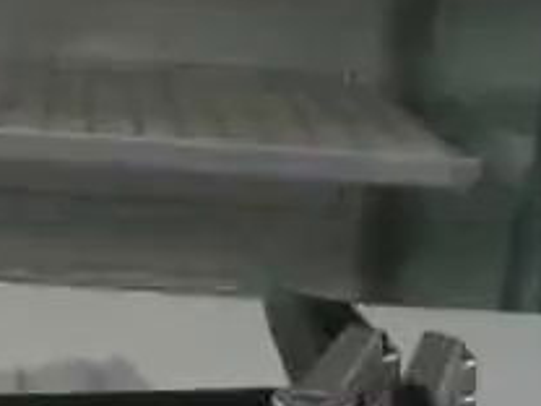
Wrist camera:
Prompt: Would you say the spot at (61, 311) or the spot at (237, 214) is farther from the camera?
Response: spot at (237, 214)

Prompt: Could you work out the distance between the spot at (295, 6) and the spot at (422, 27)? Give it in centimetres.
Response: 20

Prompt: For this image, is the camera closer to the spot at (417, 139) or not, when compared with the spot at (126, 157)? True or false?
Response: false

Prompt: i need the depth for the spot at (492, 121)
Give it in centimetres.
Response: 117

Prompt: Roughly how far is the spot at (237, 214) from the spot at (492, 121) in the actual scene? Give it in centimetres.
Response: 47

